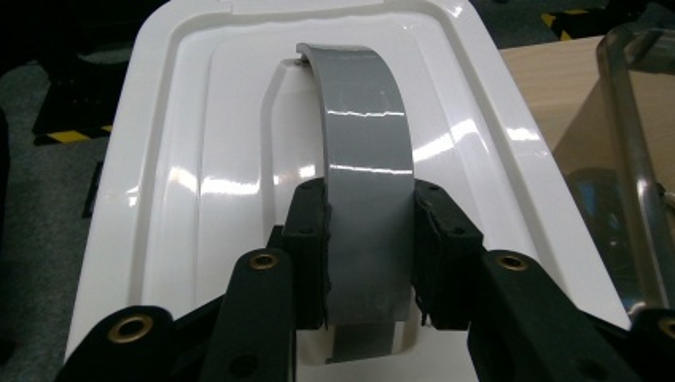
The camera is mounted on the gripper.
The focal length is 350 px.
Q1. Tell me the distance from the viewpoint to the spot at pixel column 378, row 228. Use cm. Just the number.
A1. 9.5

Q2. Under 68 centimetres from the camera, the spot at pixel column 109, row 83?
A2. no

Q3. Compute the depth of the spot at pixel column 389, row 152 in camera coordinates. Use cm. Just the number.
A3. 10.0

